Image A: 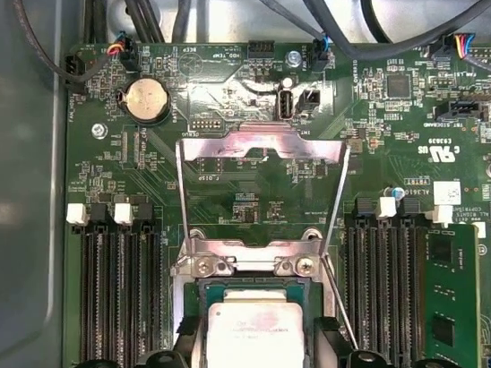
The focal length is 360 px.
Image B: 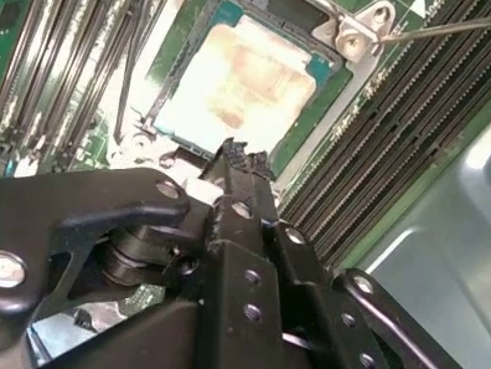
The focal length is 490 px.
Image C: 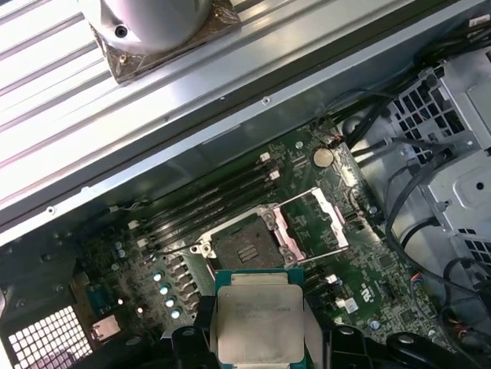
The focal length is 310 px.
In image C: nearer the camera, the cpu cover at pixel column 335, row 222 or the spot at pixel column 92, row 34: cpu cover at pixel column 335, row 222
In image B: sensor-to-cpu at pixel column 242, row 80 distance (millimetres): 175
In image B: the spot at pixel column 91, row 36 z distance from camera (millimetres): 168
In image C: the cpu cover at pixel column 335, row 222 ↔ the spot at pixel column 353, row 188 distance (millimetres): 67
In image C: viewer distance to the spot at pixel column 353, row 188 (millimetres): 323
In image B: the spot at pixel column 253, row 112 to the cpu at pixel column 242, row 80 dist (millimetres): 13
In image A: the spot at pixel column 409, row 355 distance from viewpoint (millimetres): 164
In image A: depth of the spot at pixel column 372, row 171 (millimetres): 173
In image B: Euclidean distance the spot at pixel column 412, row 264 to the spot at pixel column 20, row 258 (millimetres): 169
